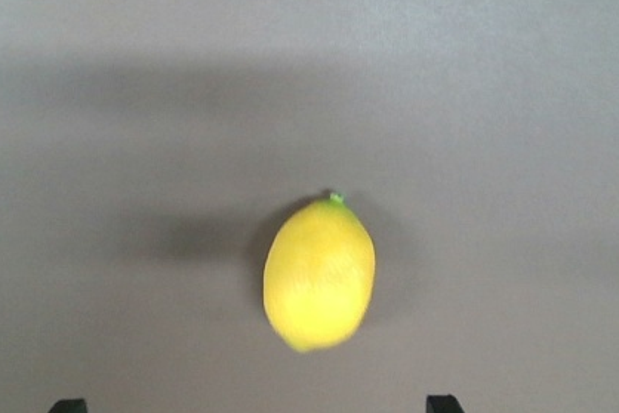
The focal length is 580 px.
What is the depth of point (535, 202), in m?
0.33
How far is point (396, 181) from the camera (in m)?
0.33
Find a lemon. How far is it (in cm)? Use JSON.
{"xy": [322, 276], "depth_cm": 27.8}
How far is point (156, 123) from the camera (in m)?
0.33
